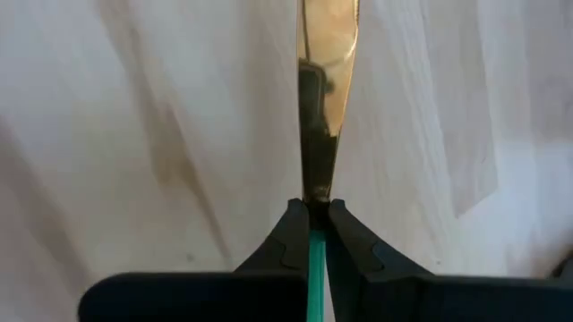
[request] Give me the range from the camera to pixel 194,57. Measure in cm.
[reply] 11.5 cm.
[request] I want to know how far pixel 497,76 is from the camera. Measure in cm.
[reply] 19.6 cm.
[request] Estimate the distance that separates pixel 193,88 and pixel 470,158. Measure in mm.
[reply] 181 mm.
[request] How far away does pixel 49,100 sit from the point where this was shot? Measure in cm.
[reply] 9.7 cm.
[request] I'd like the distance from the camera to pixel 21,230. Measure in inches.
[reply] 3.9 in.
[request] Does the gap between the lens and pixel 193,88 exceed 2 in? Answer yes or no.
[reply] Yes.
